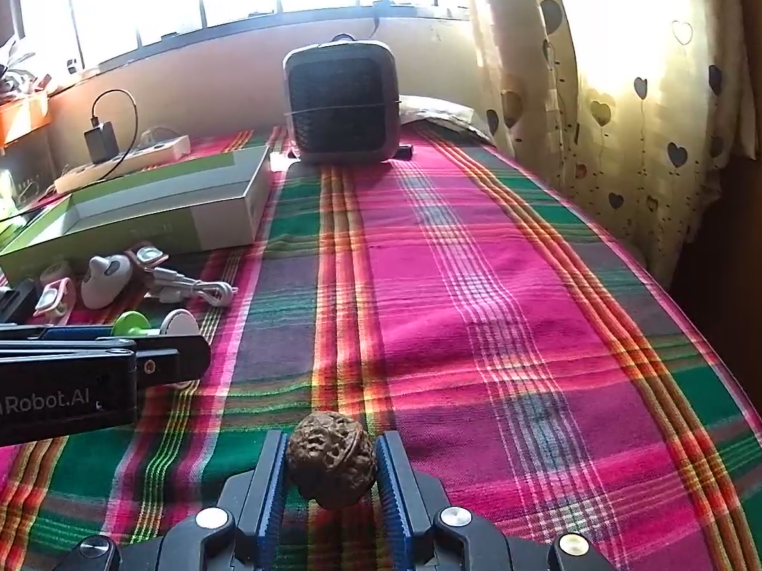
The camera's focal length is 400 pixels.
How far back from the lens is the walnut at 329,461? Measure in centimeters. Format: JSON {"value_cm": 10.3}
Set the gripper width for the walnut at 329,461: how wide is it? Measure in centimeters. Format: JSON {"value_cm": 2.5}
